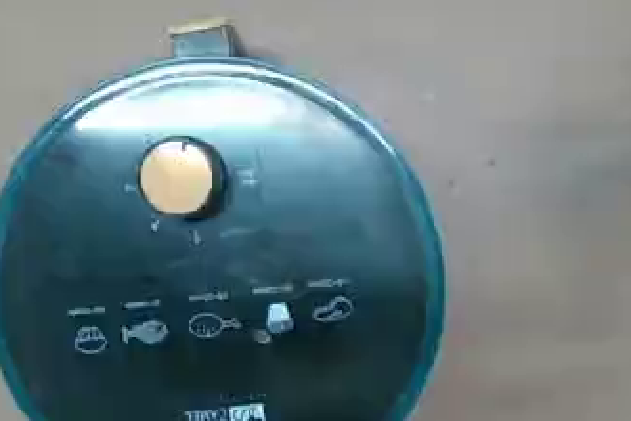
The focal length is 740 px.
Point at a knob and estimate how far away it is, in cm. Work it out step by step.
Pixel: (182, 175)
Endpoints: (140, 177), (220, 177)
Size in the image = 220 - 140 = 80 px
Physical size ~ 3.3 cm
Distance from the camera = focal length * physical size / size in the image = 740 * 3.3 / 80 = 30.5 cm
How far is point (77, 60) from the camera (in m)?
0.583
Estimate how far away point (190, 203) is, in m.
0.307
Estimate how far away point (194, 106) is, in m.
0.322
